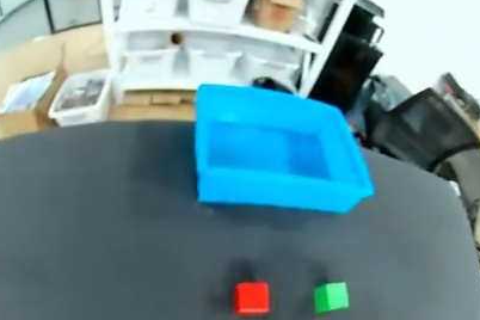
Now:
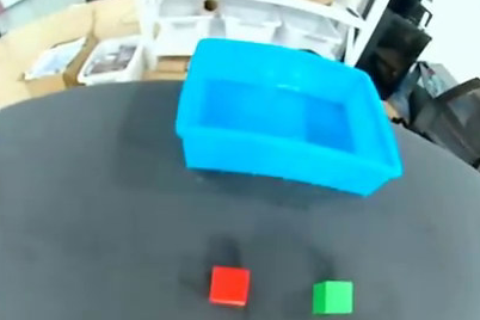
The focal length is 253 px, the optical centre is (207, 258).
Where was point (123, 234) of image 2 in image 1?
[147, 264]
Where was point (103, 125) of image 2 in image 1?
[110, 163]
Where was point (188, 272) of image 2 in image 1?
[211, 292]
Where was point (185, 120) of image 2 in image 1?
[204, 161]
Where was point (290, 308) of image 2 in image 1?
[298, 311]
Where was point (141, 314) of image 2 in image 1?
out of view
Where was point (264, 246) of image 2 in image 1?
[270, 263]
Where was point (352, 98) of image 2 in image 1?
[325, 130]
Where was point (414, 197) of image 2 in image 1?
[382, 207]
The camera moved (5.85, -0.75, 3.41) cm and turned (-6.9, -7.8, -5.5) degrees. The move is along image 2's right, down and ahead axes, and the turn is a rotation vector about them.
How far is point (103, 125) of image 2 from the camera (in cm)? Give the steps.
In image 1: (110, 163)
Lens distortion: too large to triangulate
Depth by eye ~ 27.2 cm
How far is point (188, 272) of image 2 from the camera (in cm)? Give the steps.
In image 1: (211, 292)
Lens distortion: small
With the camera's turn undone = (211, 292) rotated by (6.9, 7.8, 5.5) degrees = (244, 263)
Disparity in x = 244 - 188 = 56 px
Pixels from centre = 244 - 207 = 37 px
Depth = (focal length * move right - pixels from centre * move ahead) / disparity = (253 * 5.85 - 37 * 3.41) / 56 = (1480.05 - 126.17) / 56 = 1353.88 / 56 = 24.2 cm
